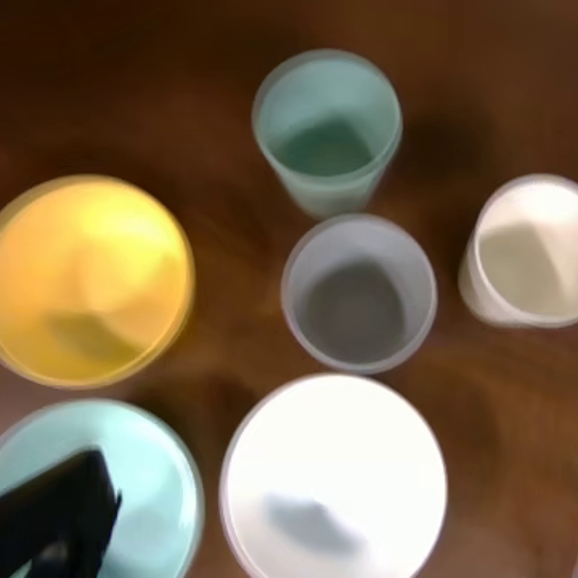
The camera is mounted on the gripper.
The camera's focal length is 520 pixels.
> How far should the hand move laterally to line up with the mint cup @ x=325, y=111? [cm] Return JSON. Use signs: + is right.
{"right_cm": -2.7}
> What's the fingertip-to-target distance if the target is the yellow bowl @ x=82, y=267? [cm] Return JSON.
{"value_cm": 30.7}
> Up-down offset from the TCP line to the mint cup @ x=325, y=111, per the wrist camera? [cm] Return JSON. Positive means down.
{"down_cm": -2.9}
> Which way should I jog the tool to line it up with the pale blue bowl @ x=153, y=472, left or right? Return JSON.
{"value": "left"}
> How far must I push the gripper forward so the fingertips line up with the mint cup @ x=325, y=111? [cm] Return JSON.
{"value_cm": 27.2}
> Looking down the gripper's axis, how far ahead of the tips is the pale blue bowl @ x=153, y=472? [cm] Return JSON.
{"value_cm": 16.1}
> Estimate how far the grey cup @ x=360, y=288 sits to the left or right of the gripper tips. [cm] Return JSON. Count right as positive.
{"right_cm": -0.4}
